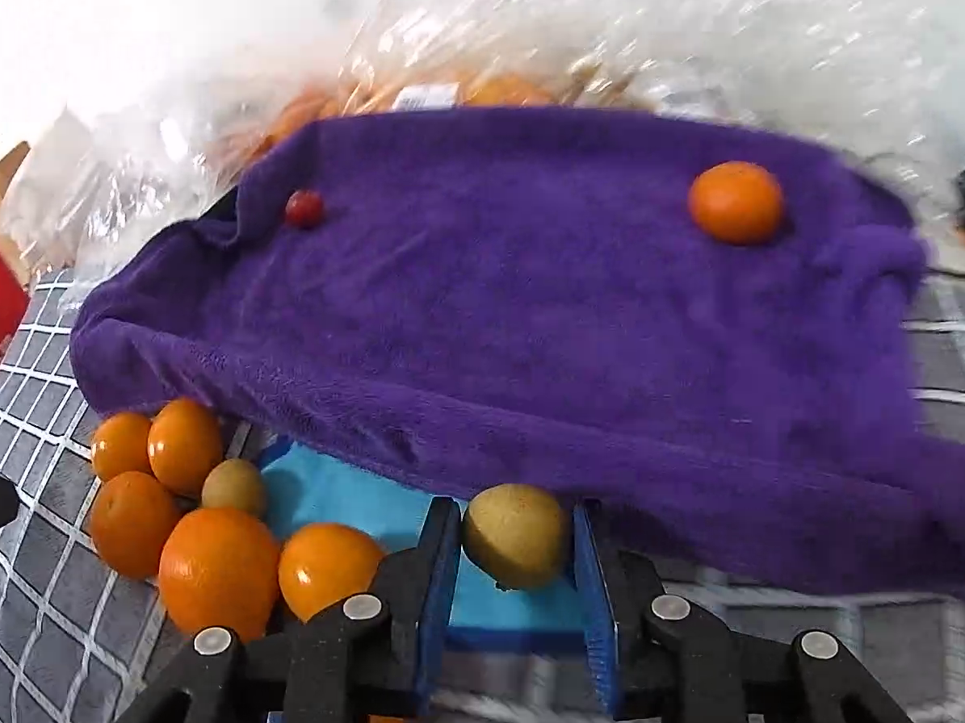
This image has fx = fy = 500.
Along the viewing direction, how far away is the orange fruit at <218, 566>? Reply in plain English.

About 10.6 cm.

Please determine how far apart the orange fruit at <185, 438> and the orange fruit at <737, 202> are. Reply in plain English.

Around 23.3 cm.

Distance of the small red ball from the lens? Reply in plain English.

About 24.1 cm.

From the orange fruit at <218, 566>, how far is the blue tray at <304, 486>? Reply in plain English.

I'd say 5.2 cm.

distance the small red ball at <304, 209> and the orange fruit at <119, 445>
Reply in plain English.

I'd say 15.7 cm.

